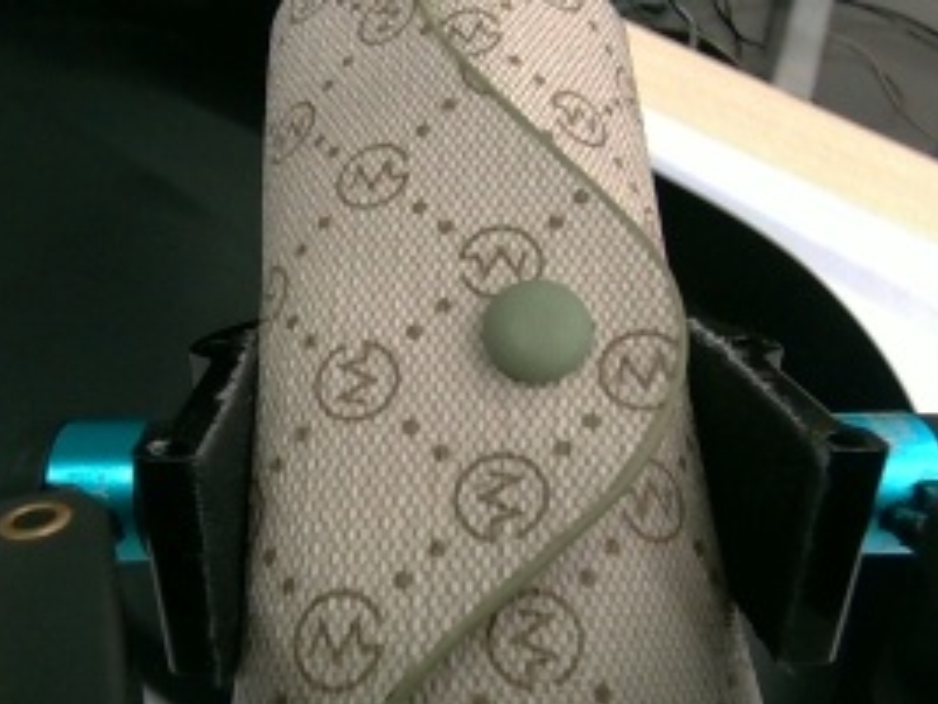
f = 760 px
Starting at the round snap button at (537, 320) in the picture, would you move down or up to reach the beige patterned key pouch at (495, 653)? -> down
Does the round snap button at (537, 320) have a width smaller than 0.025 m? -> yep
